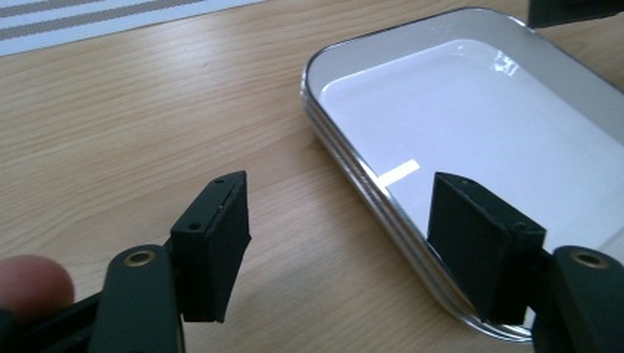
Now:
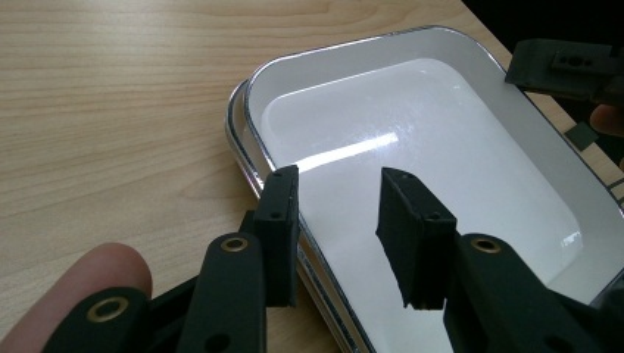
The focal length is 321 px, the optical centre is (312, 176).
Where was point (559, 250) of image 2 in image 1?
out of view
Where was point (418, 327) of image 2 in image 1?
hidden
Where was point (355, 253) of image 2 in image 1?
hidden
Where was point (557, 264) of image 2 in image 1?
out of view
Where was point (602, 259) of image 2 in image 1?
out of view
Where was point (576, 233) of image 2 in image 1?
out of view
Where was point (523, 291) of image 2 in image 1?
on the gripper
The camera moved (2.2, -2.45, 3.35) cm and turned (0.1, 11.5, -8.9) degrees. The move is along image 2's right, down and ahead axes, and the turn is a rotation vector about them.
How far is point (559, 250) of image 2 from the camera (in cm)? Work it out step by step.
Same point in image 1: out of view, so can't triangulate
Depth ≈ 17.2 cm
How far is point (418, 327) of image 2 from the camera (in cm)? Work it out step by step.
Same point in image 1: hidden, so can't triangulate
Depth ≈ 12.2 cm
